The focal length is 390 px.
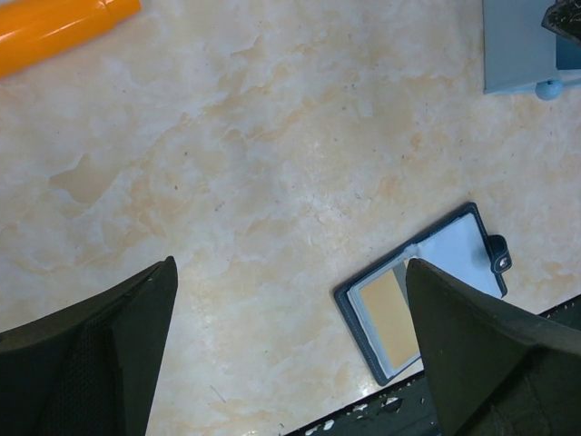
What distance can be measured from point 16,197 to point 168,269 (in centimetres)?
17.7

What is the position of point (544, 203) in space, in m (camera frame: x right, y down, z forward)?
(0.256, -0.014, 0.392)

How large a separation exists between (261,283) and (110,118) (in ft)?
0.528

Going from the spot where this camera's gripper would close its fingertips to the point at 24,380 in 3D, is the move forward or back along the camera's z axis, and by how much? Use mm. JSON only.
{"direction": "back", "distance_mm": 85}

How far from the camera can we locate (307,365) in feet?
1.077

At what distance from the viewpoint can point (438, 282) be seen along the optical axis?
0.116m

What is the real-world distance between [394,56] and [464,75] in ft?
0.238

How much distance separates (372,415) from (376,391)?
0.070ft

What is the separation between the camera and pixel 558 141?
389 mm

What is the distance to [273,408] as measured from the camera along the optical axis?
0.323 m

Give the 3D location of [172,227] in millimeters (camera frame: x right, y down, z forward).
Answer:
(-85, 7, 283)

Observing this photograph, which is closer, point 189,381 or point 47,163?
point 47,163

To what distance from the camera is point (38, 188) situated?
254 millimetres

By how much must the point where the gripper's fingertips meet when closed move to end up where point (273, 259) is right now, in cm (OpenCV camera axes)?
(-1.3, 1.3, 16.0)

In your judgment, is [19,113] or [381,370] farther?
[381,370]

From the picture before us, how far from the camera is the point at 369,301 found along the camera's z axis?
0.327 meters

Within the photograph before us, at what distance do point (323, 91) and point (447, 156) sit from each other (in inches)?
5.11

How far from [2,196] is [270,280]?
19.0 centimetres

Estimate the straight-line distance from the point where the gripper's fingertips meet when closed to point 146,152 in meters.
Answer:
0.171

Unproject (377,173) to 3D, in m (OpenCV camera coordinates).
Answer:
(0.073, -0.038, 0.330)

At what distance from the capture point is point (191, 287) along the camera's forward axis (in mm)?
291

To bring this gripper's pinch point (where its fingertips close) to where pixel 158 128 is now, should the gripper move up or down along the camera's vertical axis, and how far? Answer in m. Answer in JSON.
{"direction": "up", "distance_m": 0.082}

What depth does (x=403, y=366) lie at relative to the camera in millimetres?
346

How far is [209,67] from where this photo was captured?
0.917 feet

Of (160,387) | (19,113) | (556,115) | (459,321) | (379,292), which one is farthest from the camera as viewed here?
(556,115)

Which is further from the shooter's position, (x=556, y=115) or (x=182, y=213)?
(x=556, y=115)

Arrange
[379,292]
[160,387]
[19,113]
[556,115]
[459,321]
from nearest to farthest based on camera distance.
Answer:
[459,321] < [19,113] < [160,387] < [379,292] < [556,115]
